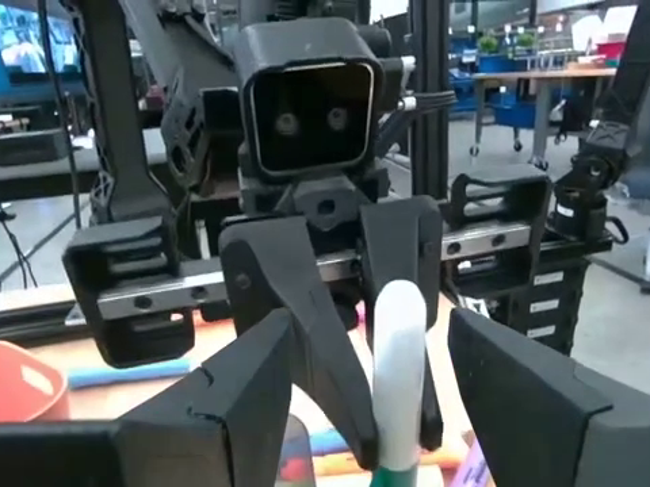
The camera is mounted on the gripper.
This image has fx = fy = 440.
Query: Give me the range from the camera to the surface at 508,29.
Result: 4503 mm
Query: Give me the range from the camera to the surface at 343,300.
Result: 182 mm
Query: Give me the range from the camera to the surface at 415,279.
Result: 145 mm
